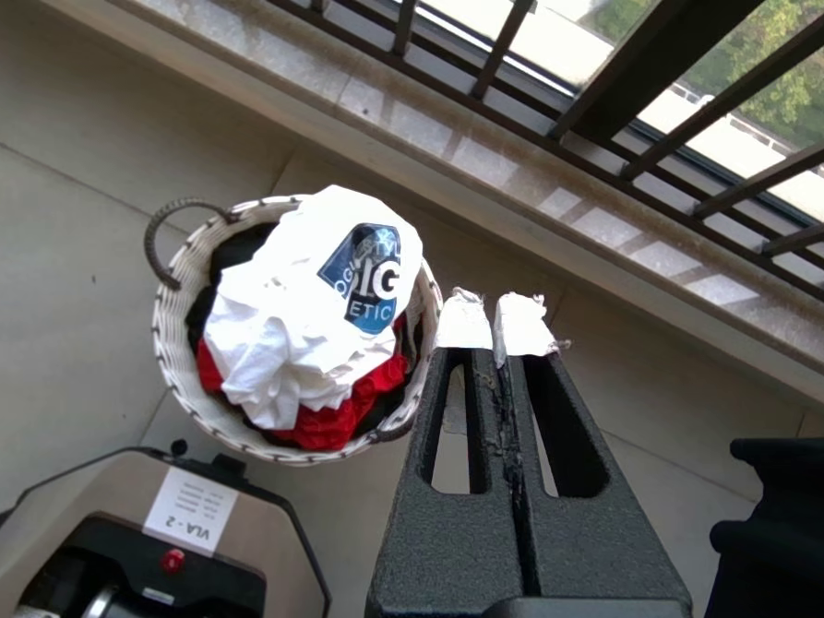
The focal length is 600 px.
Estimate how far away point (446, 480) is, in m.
1.204
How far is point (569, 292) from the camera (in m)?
1.291
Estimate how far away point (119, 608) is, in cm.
89.3
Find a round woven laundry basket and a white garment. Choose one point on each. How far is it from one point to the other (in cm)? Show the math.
Round woven laundry basket: at (184, 278), depth: about 83.1 cm
White garment: at (311, 301), depth: about 70.1 cm
Offset in the image plane: about 21.0 cm
Depth offset = 83.1 - 70.1 = 13.0 cm
Straight-line distance = sqrt(offset in the image plane^2 + depth offset^2) = sqrt(21.0^2 + 13.0^2) = 24.7 cm
